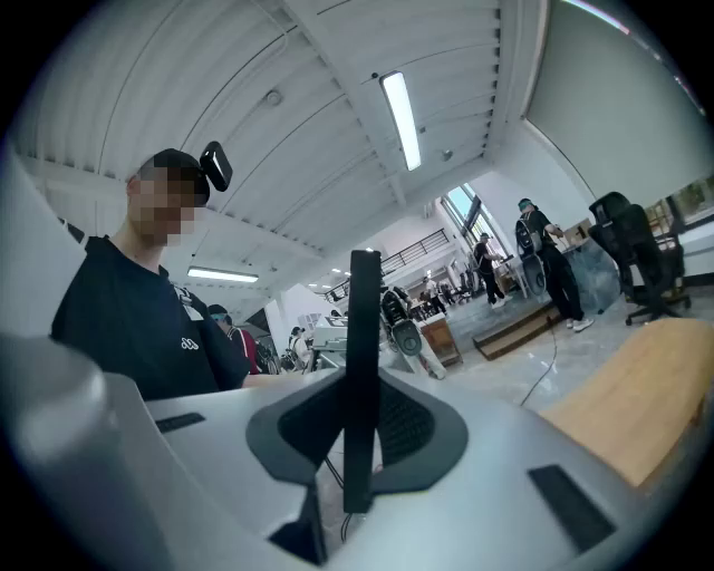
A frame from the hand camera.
I need to know if the surface at (411, 429) is closer than 12 centimeters to the camera. Format: JSON
Answer:
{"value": true}
Need the farther of the surface at (309, 419) and the surface at (372, 313) from the camera. Format: JSON
Answer:
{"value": "surface at (372, 313)"}
Camera-to-surface at (387, 378) range (centimetres)? Format: JSON
Answer:
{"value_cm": 9}
Can you tell how far the surface at (411, 407) is from the camera (centimetres)? Format: JSON
Answer:
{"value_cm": 6}
Has the surface at (302, 407) got more than 3 centimeters of space between it and the camera? Format: JSON
Answer:
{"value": true}
I'd like to know the distance between the surface at (387, 378) and the surface at (309, 419). (Unit: centimetres) Format: JSON
Answer:
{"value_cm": 4}
